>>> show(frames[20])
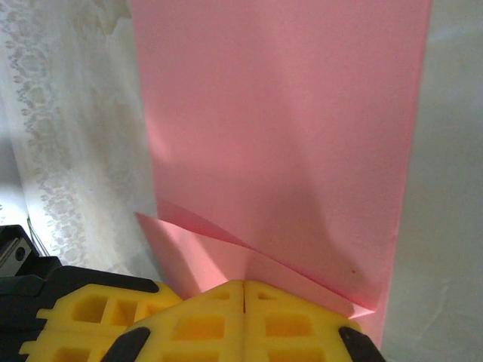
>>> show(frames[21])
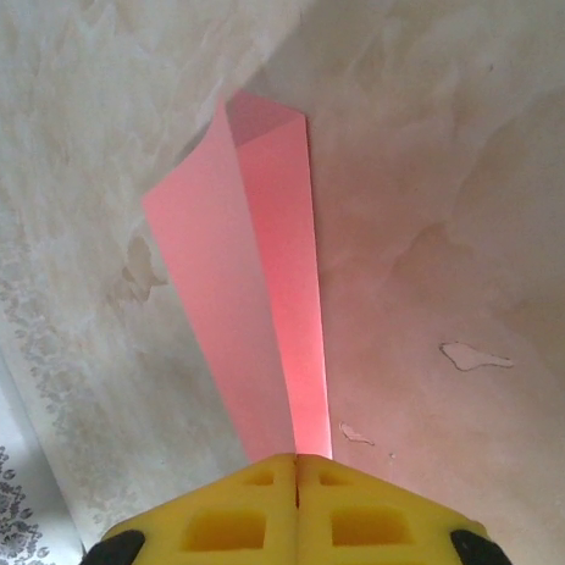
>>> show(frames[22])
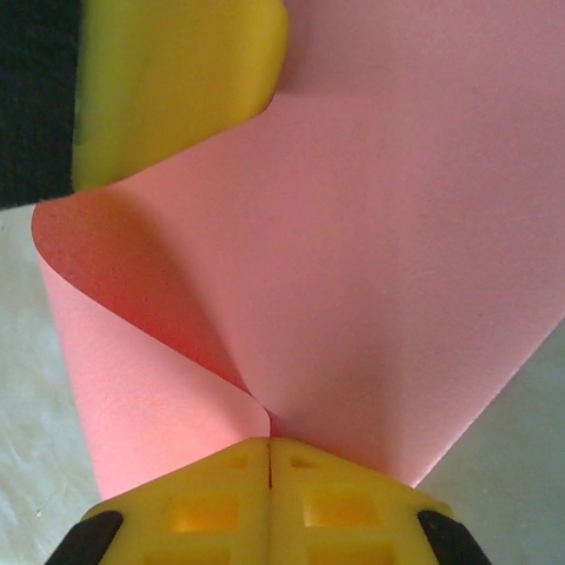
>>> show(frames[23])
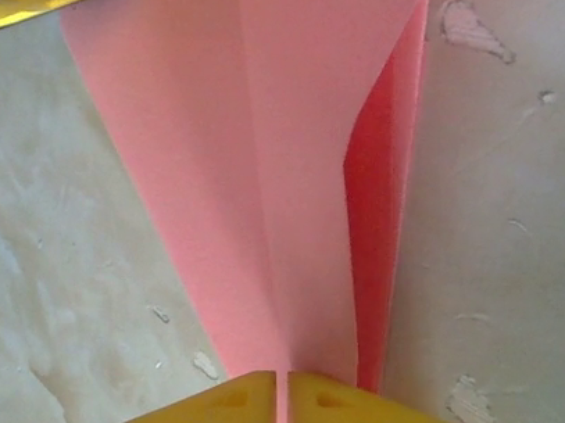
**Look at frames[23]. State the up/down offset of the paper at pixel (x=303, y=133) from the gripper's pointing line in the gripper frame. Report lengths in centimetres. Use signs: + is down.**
-4.1

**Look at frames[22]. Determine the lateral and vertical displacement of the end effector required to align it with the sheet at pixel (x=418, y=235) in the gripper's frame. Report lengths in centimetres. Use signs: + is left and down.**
(-2.4, -4.7)

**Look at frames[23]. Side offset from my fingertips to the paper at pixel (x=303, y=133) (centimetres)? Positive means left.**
-0.3

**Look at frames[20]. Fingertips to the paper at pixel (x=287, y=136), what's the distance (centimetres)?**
5.3

